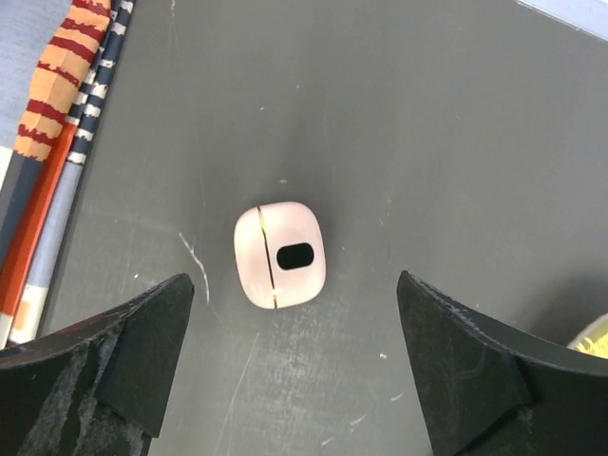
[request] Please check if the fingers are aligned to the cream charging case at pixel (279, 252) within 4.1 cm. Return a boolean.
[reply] true
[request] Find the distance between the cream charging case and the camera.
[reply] 18.3 cm
